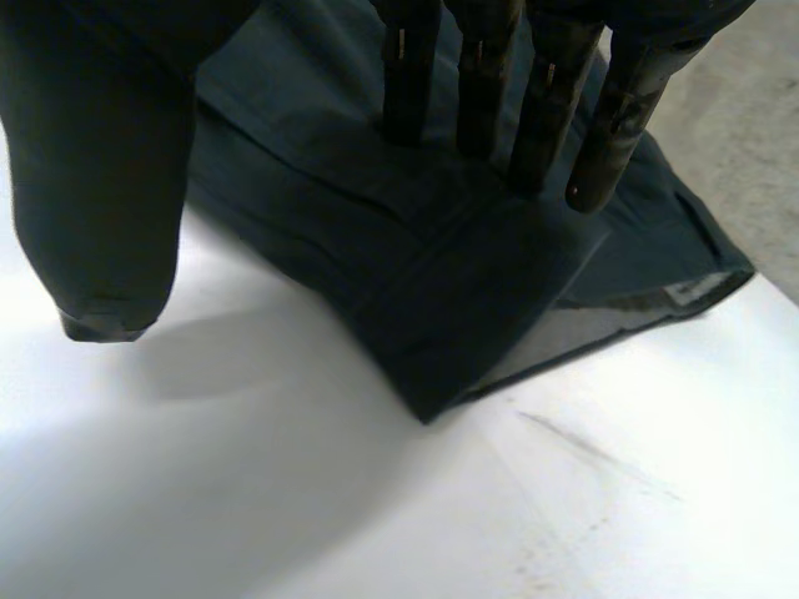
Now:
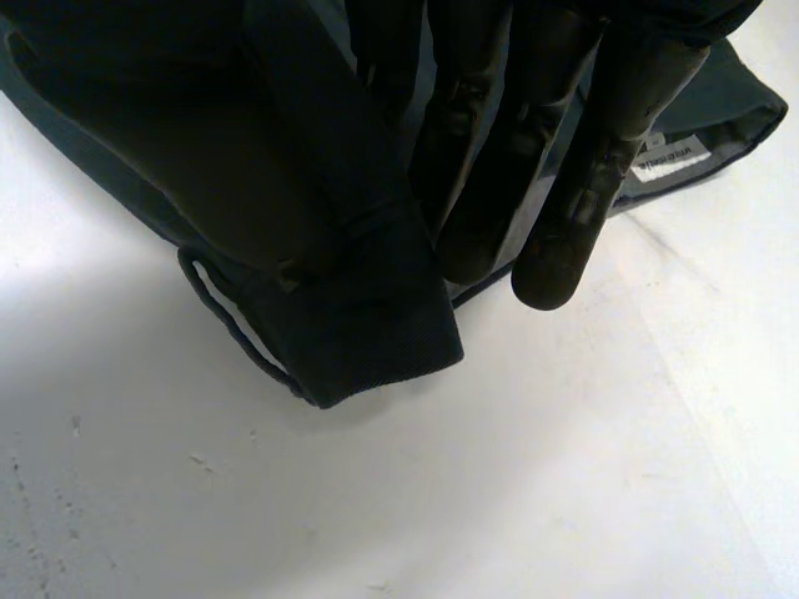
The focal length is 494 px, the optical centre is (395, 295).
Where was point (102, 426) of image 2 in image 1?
out of view
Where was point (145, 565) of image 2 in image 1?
out of view
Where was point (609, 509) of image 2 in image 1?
out of view
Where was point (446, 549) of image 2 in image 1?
out of view
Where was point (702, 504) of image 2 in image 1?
out of view
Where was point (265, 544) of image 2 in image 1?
out of view
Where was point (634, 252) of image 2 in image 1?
[559, 478]
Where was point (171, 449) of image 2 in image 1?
out of view
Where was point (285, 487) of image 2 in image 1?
out of view
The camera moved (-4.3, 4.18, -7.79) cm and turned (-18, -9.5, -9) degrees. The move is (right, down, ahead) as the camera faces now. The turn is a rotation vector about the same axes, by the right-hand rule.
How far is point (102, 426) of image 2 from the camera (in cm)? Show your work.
In image 1: out of view, so can't triangulate
Estimated depth ≈ 13.0 cm
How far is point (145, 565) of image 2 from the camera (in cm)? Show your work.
In image 1: out of view, so can't triangulate
Estimated depth ≈ 12.4 cm
